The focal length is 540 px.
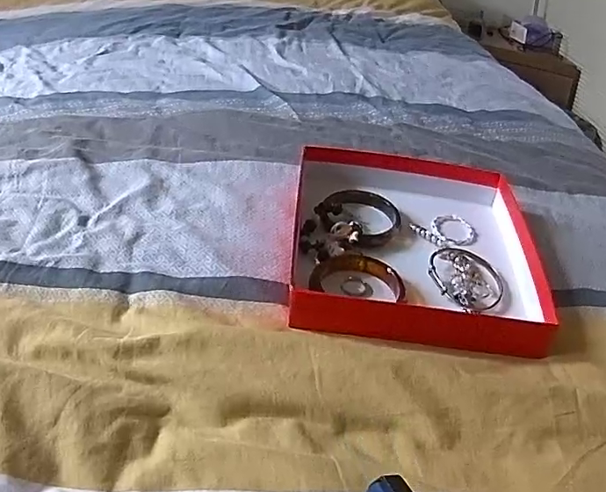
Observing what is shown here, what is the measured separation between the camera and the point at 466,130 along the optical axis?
0.733 metres

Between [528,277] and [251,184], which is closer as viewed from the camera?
[528,277]

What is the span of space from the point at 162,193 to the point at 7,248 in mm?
156

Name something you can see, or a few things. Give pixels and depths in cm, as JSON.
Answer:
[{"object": "small nightstand", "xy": [539, 63], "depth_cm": 169.9}, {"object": "striped duvet", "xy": [69, 226], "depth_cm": 45.5}]

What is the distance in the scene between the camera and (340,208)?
48.6cm

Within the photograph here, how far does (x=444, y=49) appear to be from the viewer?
1129 mm

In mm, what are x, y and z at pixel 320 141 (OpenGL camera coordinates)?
(23, 120, -620)

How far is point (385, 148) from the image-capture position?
61.5 cm

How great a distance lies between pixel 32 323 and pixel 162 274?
4.28 inches

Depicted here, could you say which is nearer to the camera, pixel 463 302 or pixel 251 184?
pixel 463 302

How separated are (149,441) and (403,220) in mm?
311

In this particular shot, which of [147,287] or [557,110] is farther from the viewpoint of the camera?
[557,110]

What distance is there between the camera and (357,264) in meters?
0.439

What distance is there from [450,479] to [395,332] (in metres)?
0.114

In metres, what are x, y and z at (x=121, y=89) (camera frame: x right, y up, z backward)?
(-0.261, 0.244, -0.765)

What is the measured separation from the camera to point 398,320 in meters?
0.370

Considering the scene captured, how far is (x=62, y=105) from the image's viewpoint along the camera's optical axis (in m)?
0.696

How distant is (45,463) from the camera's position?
0.268 m
